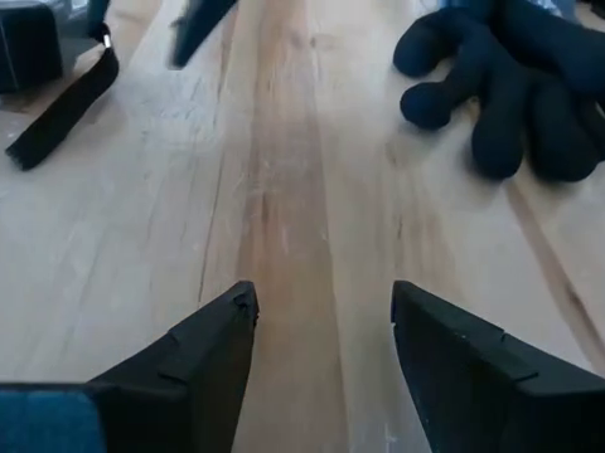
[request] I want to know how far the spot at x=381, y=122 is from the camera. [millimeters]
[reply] 193
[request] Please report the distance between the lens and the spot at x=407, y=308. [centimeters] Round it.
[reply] 9
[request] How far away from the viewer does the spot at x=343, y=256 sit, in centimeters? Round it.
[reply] 13
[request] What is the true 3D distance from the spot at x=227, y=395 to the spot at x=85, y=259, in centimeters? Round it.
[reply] 6
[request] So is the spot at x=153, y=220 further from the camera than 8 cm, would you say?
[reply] yes
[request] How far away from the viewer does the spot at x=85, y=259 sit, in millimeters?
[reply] 112
